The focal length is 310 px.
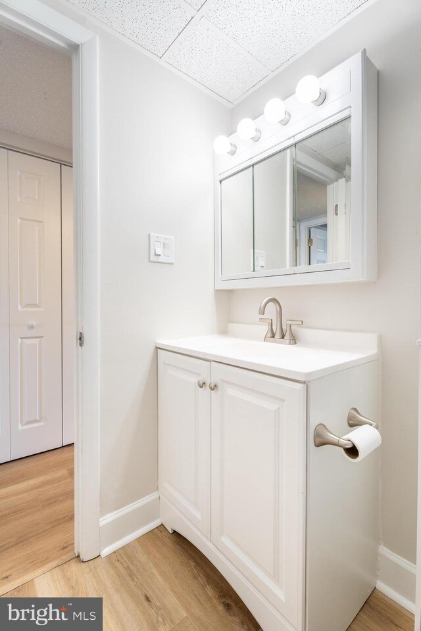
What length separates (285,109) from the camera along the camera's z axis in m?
1.29

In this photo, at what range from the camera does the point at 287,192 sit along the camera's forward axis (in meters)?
1.34

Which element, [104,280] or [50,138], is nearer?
[104,280]

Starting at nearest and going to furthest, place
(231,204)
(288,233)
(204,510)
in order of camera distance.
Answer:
(204,510) → (288,233) → (231,204)

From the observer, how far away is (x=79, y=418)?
1.21m

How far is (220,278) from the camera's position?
1.63m

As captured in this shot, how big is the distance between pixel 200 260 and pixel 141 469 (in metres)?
1.03

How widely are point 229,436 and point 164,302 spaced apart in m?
0.69

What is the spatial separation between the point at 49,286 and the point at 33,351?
463mm

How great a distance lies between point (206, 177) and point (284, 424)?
131 centimetres

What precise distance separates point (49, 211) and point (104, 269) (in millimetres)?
1276

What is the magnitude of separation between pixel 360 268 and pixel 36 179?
214 cm

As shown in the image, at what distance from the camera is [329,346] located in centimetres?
125

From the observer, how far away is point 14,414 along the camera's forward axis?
2021 mm

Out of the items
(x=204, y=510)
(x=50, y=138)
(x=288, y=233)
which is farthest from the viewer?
(x=50, y=138)

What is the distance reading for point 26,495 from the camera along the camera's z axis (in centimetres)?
166

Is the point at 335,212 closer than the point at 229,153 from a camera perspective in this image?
Yes

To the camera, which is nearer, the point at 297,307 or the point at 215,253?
the point at 297,307

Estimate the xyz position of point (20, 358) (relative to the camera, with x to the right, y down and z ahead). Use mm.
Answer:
(-1271, 288, 2049)

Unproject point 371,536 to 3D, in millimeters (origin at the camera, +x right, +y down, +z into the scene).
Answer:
(564, 773, 1075)

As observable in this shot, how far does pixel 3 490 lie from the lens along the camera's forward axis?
1703 mm

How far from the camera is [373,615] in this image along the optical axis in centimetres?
101

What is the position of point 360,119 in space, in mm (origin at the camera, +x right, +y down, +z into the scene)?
(516, -674, 1058)
